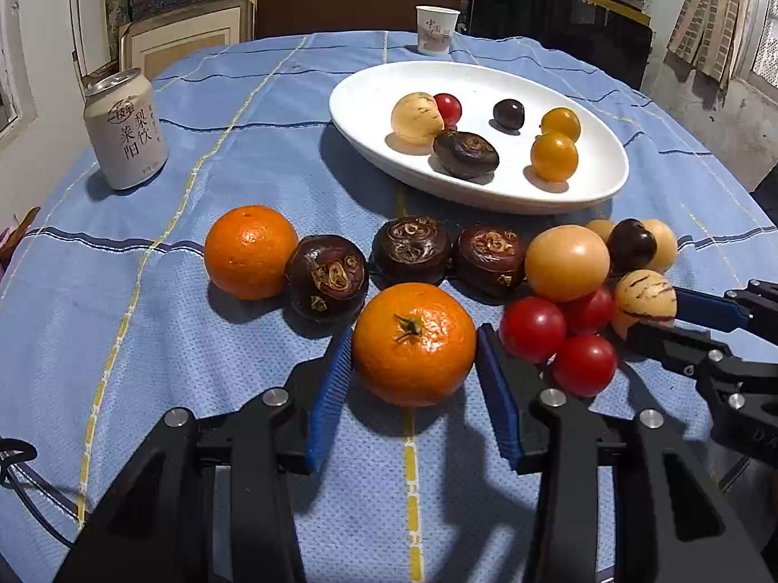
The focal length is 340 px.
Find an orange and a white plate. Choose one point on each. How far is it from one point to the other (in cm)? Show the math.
Orange: pixel (413, 338), depth ≈ 10.5 cm
White plate: pixel (361, 102), depth ≈ 27.9 cm
Offset across the image ≈ 16.4 cm
Depth offset = 27.9 - 10.5 = 17.4 cm
Total distance = √(offset across the image² + depth offset²) = √(16.4² + 17.4²) = 23.9 cm
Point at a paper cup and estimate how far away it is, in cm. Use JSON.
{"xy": [438, 22], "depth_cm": 45.8}
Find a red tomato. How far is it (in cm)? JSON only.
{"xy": [533, 325], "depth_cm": 13.4}
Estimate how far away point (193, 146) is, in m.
0.249
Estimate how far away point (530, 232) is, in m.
0.212
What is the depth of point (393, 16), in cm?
112.3
